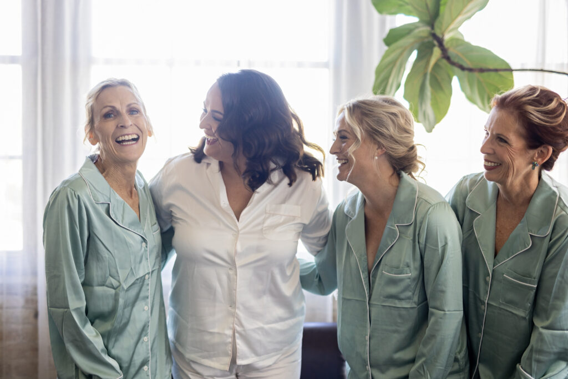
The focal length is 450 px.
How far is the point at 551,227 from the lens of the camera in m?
1.43

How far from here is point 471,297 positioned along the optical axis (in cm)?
162

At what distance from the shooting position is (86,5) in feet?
9.11

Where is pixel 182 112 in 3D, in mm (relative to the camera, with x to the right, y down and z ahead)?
(-644, -490, 2861)

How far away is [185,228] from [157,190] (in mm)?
225

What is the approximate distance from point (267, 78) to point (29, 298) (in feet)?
7.14

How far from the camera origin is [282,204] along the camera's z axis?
170cm

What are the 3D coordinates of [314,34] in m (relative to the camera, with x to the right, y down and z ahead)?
(0.20, -1.00, 2.90)

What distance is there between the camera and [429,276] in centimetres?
152

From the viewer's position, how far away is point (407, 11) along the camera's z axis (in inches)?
33.2

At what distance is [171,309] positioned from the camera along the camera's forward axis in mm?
1726

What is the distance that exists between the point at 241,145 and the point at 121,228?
510 mm

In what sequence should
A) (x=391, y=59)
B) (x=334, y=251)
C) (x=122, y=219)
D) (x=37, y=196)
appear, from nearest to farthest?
(x=391, y=59) → (x=122, y=219) → (x=334, y=251) → (x=37, y=196)

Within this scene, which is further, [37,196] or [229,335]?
[37,196]

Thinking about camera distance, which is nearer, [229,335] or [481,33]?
[229,335]

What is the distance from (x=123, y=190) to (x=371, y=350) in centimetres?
106

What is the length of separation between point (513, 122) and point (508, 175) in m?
0.17

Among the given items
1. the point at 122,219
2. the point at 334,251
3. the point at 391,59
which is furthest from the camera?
the point at 334,251

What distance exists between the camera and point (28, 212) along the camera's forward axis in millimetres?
2773

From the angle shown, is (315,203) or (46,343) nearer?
(315,203)

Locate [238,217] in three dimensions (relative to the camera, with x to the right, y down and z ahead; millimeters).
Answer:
(-168, 104, 1656)

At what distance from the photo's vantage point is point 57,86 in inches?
109

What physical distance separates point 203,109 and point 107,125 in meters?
0.37
